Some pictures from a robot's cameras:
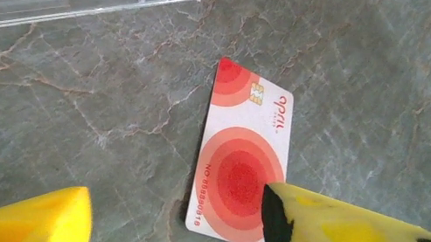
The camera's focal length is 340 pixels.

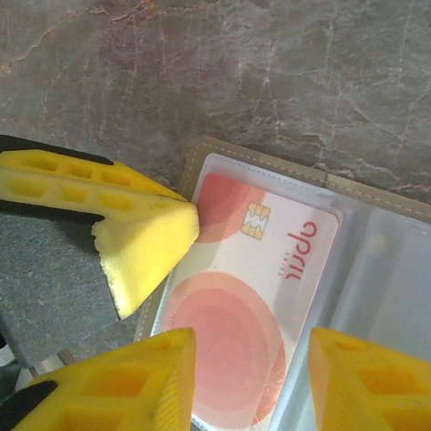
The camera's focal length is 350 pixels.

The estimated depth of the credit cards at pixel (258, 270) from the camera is 4.7 in.
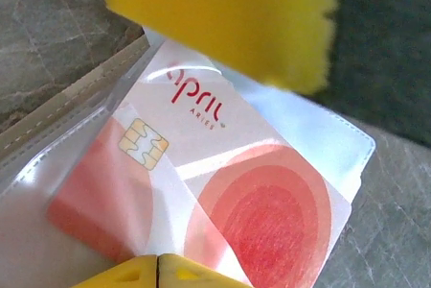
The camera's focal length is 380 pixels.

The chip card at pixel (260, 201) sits 1.4 in from the gripper's fingertips.
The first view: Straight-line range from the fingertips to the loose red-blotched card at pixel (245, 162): 3.4 in.
